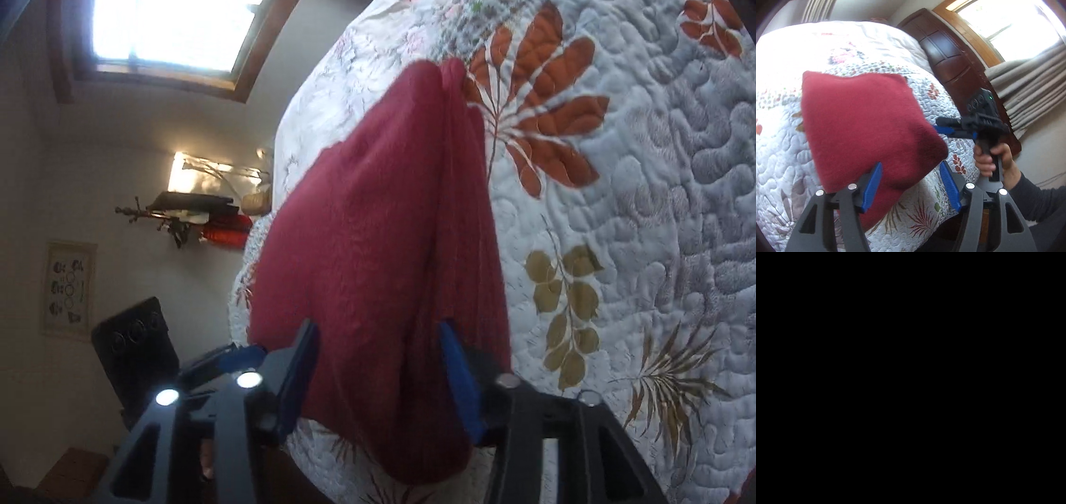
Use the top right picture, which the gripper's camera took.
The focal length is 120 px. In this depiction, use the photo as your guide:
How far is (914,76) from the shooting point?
1.507 ft

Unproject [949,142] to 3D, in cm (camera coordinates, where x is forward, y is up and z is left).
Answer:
(47.2, -4.4, -15.3)

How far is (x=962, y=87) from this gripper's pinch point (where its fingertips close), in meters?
0.96

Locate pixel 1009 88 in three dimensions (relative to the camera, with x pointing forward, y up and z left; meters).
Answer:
(0.663, 0.338, -0.771)

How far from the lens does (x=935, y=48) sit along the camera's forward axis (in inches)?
35.11

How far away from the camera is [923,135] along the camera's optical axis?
0.716ft

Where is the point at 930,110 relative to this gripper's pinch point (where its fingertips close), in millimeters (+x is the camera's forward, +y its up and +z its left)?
(322, 116, -72)

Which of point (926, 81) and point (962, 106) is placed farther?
point (962, 106)

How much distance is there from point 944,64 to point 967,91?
308 millimetres

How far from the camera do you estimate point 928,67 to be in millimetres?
901

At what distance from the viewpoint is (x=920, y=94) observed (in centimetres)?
44.2

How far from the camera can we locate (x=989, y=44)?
0.72 metres

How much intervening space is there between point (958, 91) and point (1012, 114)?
0.50 meters

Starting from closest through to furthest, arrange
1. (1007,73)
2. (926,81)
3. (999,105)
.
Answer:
(926,81) < (1007,73) < (999,105)

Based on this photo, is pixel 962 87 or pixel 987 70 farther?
pixel 962 87

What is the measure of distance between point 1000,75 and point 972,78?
256mm

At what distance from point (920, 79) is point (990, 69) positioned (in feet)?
2.15

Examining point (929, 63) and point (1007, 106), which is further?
point (929, 63)

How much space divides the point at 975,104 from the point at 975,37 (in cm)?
107.7

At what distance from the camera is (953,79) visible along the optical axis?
90.4cm

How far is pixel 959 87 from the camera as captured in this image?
90.1cm

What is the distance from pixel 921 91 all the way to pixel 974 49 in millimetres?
866

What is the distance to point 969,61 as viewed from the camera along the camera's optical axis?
2.690 ft

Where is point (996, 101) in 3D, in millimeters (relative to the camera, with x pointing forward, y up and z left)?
(797, 250, -710)

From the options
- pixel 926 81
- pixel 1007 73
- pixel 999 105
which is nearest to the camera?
pixel 926 81
